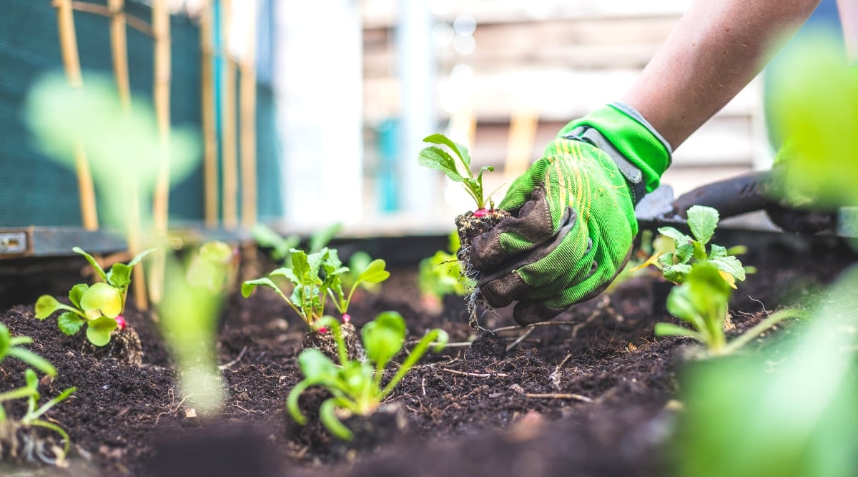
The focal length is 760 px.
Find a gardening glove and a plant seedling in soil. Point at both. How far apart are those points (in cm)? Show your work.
Gardening glove: at (570, 214), depth ≈ 52.9 cm
Plant seedling in soil: at (359, 373), depth ≈ 39.2 cm
Gap across the image ≈ 16.0 cm
Depth gap = 52.9 − 39.2 = 13.7 cm
Distance = √(gap across the image² + depth gap²) = √(16.0² + 13.7²) = 21.1 cm
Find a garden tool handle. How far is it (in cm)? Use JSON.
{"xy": [753, 202], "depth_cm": 66.4}
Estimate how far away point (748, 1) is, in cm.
53.1
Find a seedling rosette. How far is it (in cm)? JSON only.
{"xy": [473, 190], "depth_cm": 53.1}
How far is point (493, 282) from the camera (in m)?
0.52
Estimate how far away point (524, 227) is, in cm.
51.6
